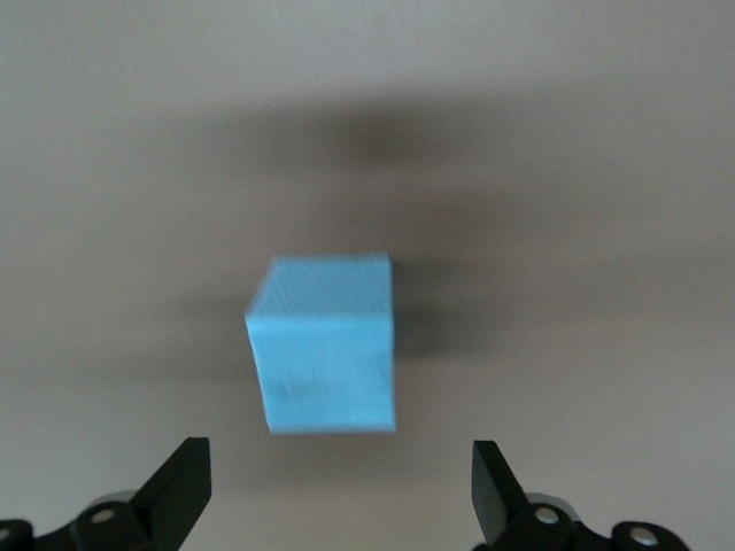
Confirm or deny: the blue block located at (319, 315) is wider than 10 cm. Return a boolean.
false

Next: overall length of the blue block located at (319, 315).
approx. 8.9 cm

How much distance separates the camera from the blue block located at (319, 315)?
approx. 19.4 cm

